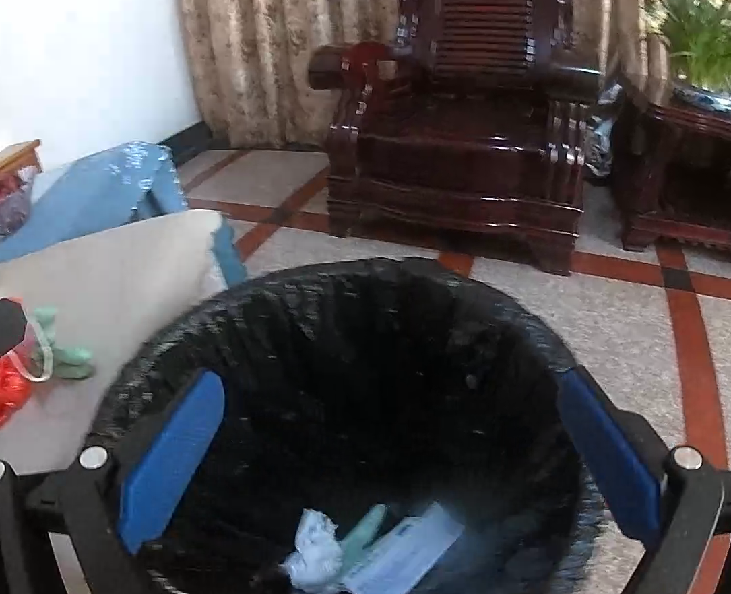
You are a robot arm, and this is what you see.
Verify: the spot at pixel column 323, row 444 has smaller depth from the camera than the side table at column 707, row 168. Write 1 for yes and 0 for no. 1
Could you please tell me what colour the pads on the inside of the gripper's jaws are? The pads are blue.
In this picture, how far from the camera is the spot at pixel column 695, row 345? 801 millimeters
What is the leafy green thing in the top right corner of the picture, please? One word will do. Plant
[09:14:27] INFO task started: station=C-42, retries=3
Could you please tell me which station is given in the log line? Station C-42
i need the depth for the flat white-and-blue carton at column 407, row 555 360 millimeters
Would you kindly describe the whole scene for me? A gripper is held over a round bin with a few pieces of rubbish at the bottom. Behind it is a room with a speckled floor crossed by reddish bands, a carved wooden seat and patterned curtains. Some covered furniture with a few small items on it stands to the left.
